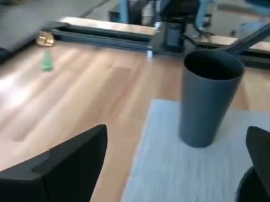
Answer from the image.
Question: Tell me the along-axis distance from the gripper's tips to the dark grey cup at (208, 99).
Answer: About 13.4 centimetres.

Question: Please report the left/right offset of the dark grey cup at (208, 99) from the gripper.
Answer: Right 4.4 centimetres.

